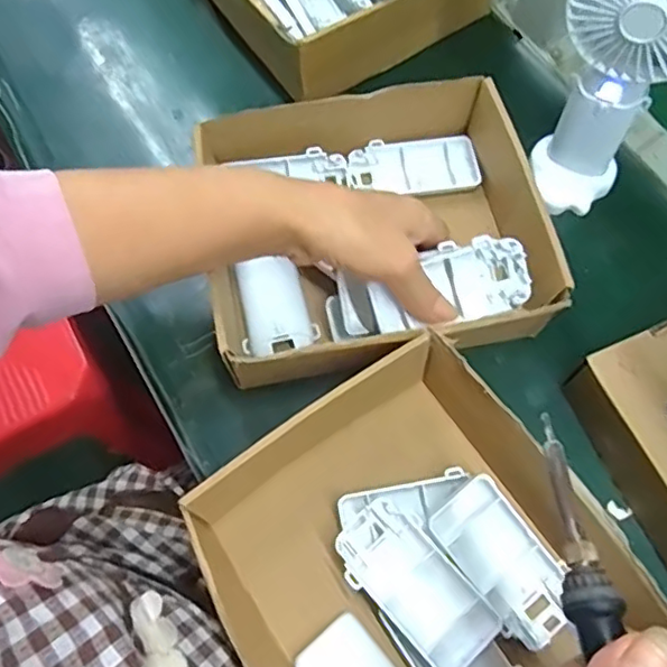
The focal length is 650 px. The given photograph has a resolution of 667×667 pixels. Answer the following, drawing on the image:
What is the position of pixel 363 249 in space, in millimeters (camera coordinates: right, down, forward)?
(17, -46, 355)

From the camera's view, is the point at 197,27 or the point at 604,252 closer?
the point at 604,252

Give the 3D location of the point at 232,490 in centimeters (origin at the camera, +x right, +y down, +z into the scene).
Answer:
(-6.3, 9.8, 41.2)

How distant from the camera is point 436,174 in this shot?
492 mm

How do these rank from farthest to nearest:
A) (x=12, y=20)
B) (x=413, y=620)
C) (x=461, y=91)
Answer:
(x=12, y=20), (x=461, y=91), (x=413, y=620)

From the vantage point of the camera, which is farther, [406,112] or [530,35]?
[530,35]

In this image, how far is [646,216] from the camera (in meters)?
0.483

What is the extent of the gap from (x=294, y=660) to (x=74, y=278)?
0.793 ft

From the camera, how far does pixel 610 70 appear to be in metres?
0.400

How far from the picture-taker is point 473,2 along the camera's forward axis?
53.6 centimetres

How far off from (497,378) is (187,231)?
0.226m

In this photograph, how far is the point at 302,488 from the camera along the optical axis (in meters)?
0.414

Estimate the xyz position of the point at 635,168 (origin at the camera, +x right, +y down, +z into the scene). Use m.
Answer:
(0.227, -0.124, 0.492)

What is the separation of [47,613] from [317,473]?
183 millimetres

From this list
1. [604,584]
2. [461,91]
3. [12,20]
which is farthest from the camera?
[12,20]

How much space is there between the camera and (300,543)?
40.1 centimetres

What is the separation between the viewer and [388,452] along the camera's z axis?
42.1 centimetres

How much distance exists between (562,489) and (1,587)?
232 millimetres

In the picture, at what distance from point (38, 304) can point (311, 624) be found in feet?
0.768

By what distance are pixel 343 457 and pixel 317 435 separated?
0.022 m

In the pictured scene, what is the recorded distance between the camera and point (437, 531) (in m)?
0.381

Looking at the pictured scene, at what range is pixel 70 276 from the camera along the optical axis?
33.3 centimetres

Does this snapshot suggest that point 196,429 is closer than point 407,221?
No
